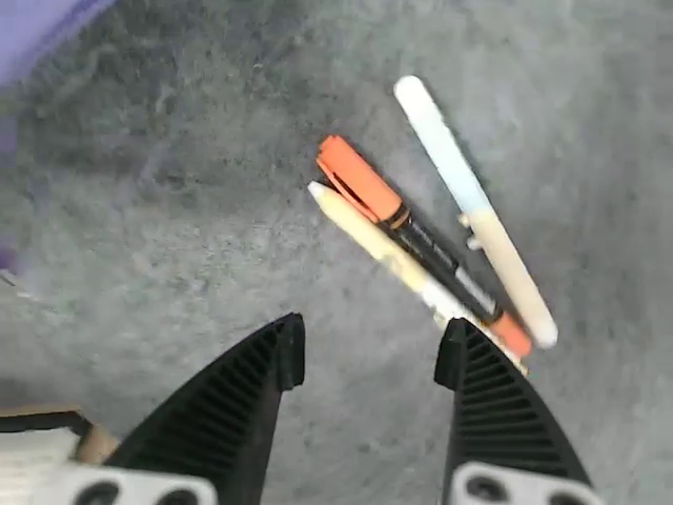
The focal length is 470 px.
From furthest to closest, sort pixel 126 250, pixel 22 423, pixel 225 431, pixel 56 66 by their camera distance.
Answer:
pixel 22 423 → pixel 126 250 → pixel 56 66 → pixel 225 431

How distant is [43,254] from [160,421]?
0.548 feet

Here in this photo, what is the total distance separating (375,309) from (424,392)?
55 millimetres

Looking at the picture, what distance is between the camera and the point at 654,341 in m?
0.243

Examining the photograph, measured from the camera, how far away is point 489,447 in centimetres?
8.5

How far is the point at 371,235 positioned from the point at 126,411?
0.511 ft

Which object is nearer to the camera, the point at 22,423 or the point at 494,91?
the point at 494,91

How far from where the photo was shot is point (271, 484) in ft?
0.859

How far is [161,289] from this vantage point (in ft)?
0.721

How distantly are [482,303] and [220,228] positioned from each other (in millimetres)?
126

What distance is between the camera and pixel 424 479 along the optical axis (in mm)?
266

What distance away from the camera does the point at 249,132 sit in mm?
197

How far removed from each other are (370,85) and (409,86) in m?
0.016

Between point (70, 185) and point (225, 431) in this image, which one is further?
point (70, 185)

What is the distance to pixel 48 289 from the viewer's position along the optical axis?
0.217 m

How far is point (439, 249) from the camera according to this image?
21.5 centimetres

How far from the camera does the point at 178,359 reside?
23.3cm

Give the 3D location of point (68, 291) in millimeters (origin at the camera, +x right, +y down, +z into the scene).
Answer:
(-127, 18, 218)

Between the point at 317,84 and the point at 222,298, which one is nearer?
the point at 317,84

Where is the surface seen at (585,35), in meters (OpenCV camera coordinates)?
(0.096, -0.088, 0.192)

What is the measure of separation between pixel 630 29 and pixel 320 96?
12.9 cm

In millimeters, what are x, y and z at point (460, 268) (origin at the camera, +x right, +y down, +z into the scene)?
(53, 7, 220)

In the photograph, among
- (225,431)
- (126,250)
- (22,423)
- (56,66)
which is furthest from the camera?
(22,423)
